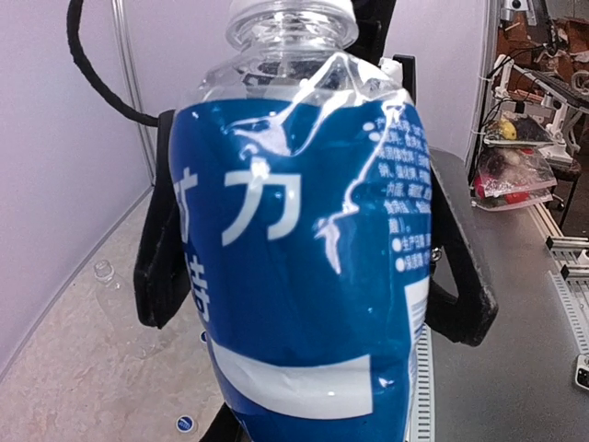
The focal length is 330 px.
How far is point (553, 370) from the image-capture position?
16.79 inches

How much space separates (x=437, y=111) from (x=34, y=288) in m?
1.115

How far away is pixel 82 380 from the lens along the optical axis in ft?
1.541

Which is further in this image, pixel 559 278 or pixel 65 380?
pixel 559 278

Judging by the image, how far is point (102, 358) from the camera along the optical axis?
0.514 meters

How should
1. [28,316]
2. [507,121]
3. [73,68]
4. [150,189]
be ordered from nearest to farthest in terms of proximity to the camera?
1. [28,316]
2. [73,68]
3. [507,121]
4. [150,189]

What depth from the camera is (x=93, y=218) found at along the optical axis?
0.803 meters

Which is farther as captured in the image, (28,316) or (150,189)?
(150,189)

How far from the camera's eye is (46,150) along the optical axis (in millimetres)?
609

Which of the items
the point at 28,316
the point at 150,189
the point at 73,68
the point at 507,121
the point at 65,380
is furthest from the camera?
the point at 150,189

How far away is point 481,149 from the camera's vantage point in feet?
2.580

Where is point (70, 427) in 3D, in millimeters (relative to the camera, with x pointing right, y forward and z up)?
(-392, 389, -359)

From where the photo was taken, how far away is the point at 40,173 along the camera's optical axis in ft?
1.966

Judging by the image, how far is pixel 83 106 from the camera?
707mm

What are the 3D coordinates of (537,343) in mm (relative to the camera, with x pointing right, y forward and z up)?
(470, 480, -238)

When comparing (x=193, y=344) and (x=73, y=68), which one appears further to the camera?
(x=73, y=68)

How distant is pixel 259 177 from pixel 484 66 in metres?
0.866

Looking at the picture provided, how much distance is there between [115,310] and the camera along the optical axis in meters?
0.445

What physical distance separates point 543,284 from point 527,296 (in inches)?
2.71

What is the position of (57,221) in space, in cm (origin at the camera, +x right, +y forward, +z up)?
(-60.2, 67.1, 0.1)

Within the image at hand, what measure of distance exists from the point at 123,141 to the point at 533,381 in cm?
120.0

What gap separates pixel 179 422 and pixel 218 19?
911mm

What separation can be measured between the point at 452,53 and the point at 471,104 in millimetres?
146
